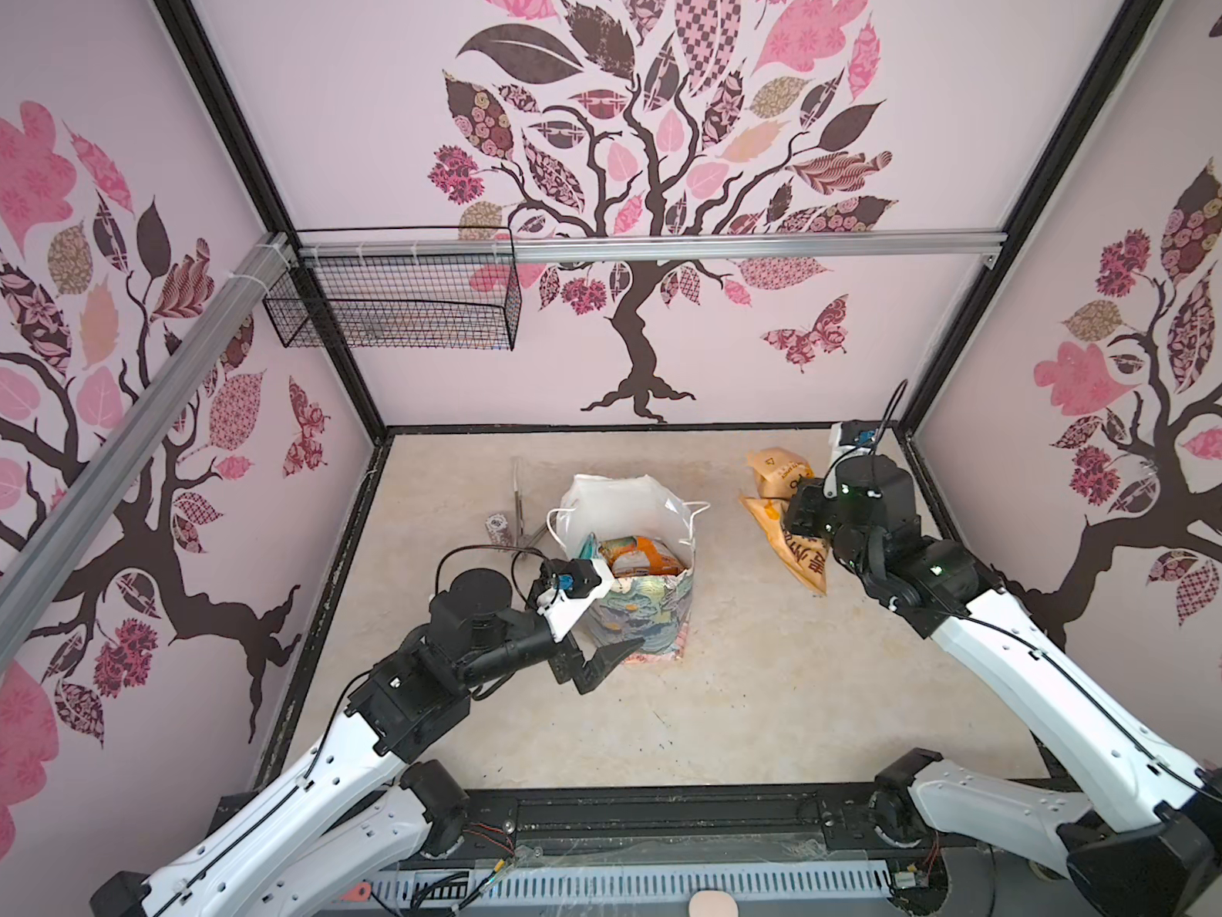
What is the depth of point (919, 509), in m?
1.104
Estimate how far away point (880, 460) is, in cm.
56.0
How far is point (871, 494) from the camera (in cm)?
52.8
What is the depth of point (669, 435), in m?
1.246
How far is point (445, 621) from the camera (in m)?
0.491
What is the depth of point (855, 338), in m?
1.140
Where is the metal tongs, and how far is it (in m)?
(517, 500), 1.094 m
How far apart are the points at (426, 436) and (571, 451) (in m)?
0.332
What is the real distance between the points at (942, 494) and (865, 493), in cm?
77.5
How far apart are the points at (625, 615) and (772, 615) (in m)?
0.314
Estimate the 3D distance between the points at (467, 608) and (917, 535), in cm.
43.7
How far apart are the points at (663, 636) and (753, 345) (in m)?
0.631
